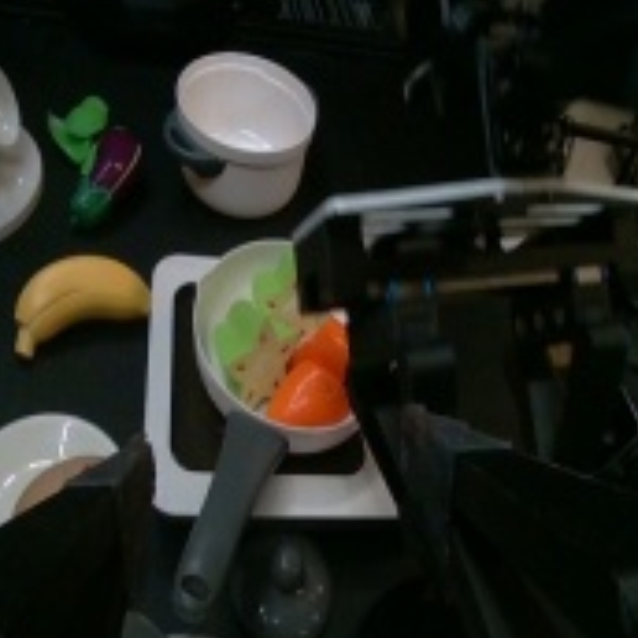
Compute the norm of the vector from the point at [265, 83] to the banana located at [79, 298]. Report lengths in inches. Return JSON.
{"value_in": 9.4}
What is the depth value of the point at [265, 83], in inches? Return JSON.
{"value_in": 20.6}
Depth reading at the banana located at [79, 298], in inches? Return JSON.
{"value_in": 14.6}
i need the depth for the point at [268, 343]
Report lengths in inches. Return JSON.
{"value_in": 14.1}
What's the range from the camera to the point at [309, 510], in inches? Return JSON.
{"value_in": 13.0}
checking depth order, the point at [261, 450] or the point at [68, 280] nearer the camera? Return JSON.
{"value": "point at [261, 450]"}
